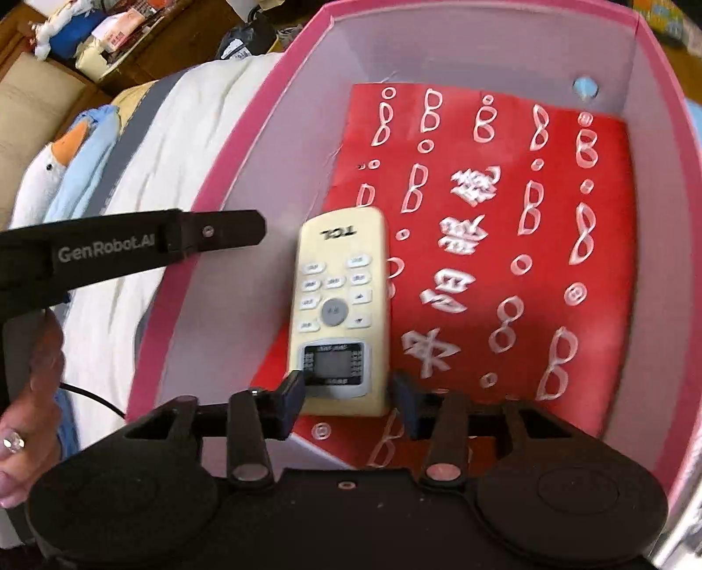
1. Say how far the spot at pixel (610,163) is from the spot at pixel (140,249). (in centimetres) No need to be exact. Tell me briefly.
Best guess: 23 cm.
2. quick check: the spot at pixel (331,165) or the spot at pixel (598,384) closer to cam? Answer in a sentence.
The spot at pixel (598,384) is closer to the camera.
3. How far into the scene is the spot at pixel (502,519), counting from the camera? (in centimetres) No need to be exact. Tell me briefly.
4 cm.
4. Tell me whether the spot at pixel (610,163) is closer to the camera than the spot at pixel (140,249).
no
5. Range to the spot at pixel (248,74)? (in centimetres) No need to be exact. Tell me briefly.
36 cm or so.
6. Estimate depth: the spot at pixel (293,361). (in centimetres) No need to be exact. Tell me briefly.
Maybe 18 cm.
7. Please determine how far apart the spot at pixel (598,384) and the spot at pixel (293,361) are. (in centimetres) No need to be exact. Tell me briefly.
Looks like 16 cm.
